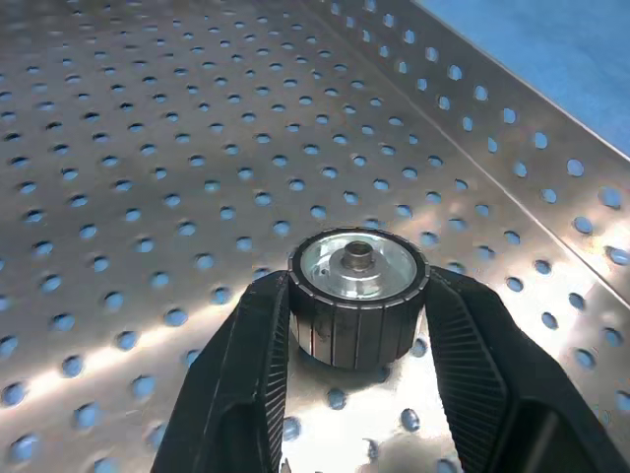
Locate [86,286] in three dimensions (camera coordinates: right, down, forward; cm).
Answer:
(-7.8, 1.8, 13.5)

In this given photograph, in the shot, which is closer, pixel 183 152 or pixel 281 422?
pixel 281 422

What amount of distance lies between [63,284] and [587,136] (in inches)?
7.84

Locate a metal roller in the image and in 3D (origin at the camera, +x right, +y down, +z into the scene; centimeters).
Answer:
[356,286], at (1.2, 1.3, 9.6)

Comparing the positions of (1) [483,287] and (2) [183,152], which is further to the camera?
(2) [183,152]

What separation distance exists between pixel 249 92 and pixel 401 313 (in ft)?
0.512

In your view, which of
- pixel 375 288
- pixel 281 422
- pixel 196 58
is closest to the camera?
pixel 281 422

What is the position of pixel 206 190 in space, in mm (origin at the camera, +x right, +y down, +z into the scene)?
(-43, -18, 164)

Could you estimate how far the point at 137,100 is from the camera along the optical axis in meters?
0.196

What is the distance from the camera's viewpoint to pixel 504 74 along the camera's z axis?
6.52 inches

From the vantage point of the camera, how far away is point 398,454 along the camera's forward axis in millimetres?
109

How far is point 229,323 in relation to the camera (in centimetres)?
7.2

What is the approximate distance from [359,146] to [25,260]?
5.64 inches

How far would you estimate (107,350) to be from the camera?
0.122 meters

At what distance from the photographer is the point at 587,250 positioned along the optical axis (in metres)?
0.150

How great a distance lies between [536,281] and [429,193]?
0.177 ft

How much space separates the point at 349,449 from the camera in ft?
0.356

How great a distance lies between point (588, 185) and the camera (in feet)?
0.485
